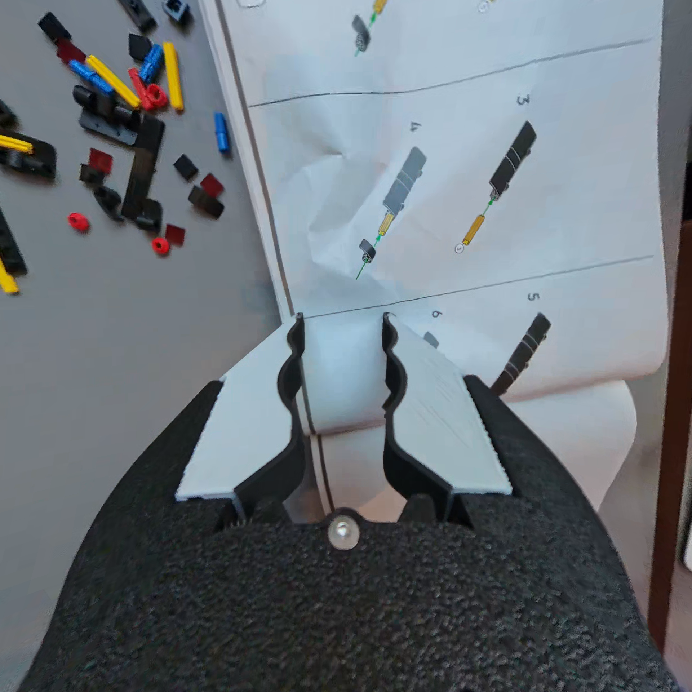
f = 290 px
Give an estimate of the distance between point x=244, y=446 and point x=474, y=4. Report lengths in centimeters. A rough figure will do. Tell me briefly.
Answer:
roughly 20cm
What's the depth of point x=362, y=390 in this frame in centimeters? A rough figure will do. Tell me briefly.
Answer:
Roughly 16cm.
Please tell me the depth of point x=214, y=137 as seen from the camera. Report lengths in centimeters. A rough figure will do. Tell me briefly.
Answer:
Looks like 14cm.
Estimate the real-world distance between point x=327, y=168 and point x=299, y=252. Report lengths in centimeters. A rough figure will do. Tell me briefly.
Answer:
Roughly 4cm in a straight line.
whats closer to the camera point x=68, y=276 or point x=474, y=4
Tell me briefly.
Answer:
Point x=474, y=4 is closer.
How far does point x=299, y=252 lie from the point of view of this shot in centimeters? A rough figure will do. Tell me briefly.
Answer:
Close to 14cm.
